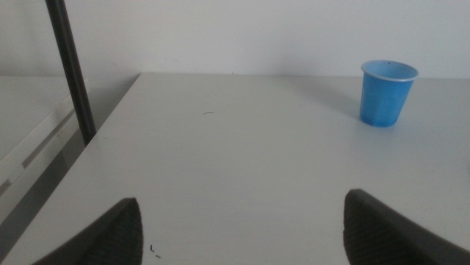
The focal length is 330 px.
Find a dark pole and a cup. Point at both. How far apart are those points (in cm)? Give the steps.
Dark pole: at (82, 110), depth: about 44.2 cm
Cup: at (379, 88), depth: about 43.6 cm
Offset across the image: about 39.1 cm
Depth offset = 44.2 - 43.6 = 0.6 cm
Total distance = sqrt(offset across the image^2 + depth offset^2) = sqrt(39.1^2 + 0.6^2) = 39.1 cm
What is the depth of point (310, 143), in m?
0.432
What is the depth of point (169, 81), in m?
0.616
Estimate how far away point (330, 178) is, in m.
0.372
